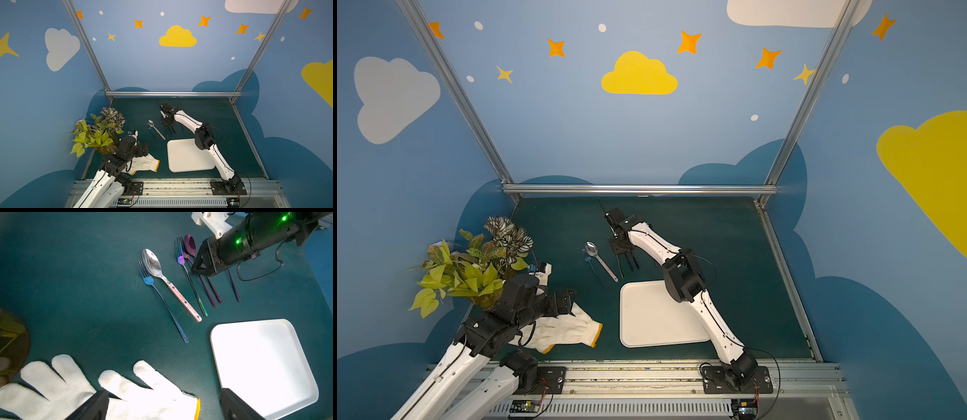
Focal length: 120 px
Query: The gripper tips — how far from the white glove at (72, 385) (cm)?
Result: Approx. 18.5 cm
